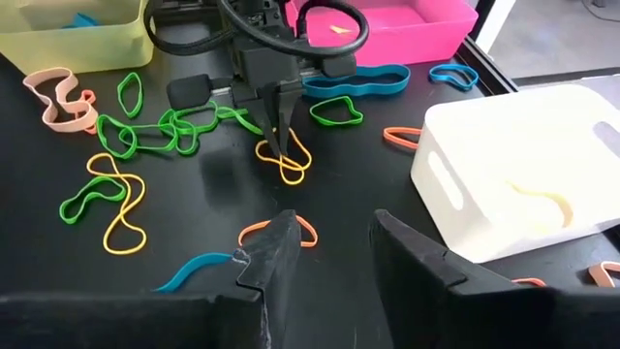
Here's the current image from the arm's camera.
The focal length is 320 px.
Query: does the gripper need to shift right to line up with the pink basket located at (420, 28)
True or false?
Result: True.
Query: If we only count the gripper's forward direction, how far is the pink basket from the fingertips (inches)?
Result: Around 14.6 inches.
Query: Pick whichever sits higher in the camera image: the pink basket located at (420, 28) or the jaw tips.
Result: The pink basket located at (420, 28).
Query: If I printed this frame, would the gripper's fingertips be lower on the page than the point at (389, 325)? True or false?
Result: False.
